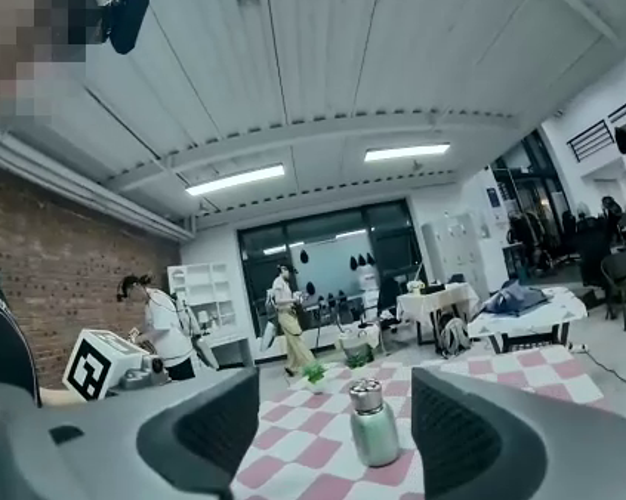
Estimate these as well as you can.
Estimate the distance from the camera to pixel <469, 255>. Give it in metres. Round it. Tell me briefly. Along the camera's viewing axis, pixel <469, 255> is 3.4 meters out.
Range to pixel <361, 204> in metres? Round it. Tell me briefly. The image puts pixel <361, 204> at a depth of 4.3 meters.
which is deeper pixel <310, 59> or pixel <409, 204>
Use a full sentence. From the camera's viewpoint, the farther of pixel <310, 59> and pixel <409, 204> is pixel <409, 204>.
